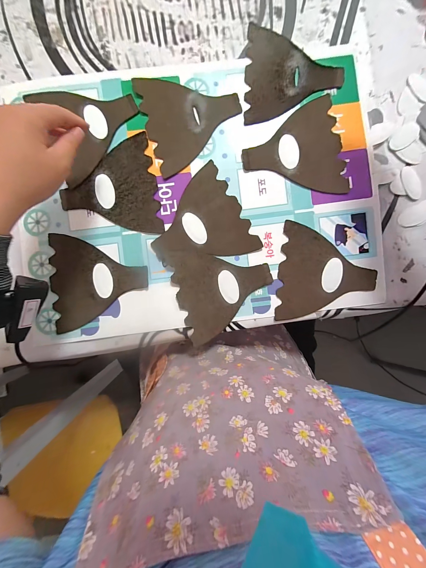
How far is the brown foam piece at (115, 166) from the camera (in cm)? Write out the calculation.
Endpoints: (60, 191), (156, 191)
Actual size: about 14.5 cm
Size in the image = 156 - 60 = 96 px
Focal length: about 220 px
Distance = focal length * actual size / size in the image = 220 * 14.5 / 96 = 33.2 cm
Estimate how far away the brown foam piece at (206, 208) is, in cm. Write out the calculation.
Endpoints: (208, 162), (258, 250)
Actual size: about 15.1 cm
Size in the image = sqrt((258 - 208)^2 + (250 - 162)^2) = 101 px
Distance = focal length * actual size / size in the image = 220 * 15.1 / 101 = 32.9 cm
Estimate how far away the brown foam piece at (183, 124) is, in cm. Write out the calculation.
Endpoints: (139, 108), (241, 108)
Actual size: about 14.9 cm
Size in the image = 241 - 139 = 102 px
Distance = focal length * actual size / size in the image = 220 * 14.9 / 102 = 32.1 cm
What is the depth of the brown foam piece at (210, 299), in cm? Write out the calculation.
Endpoints: (171, 279), (272, 279)
Actual size: about 14.9 cm
Size in the image = 272 - 171 = 101 px
Distance = focal length * actual size / size in the image = 220 * 14.9 / 101 = 32.5 cm
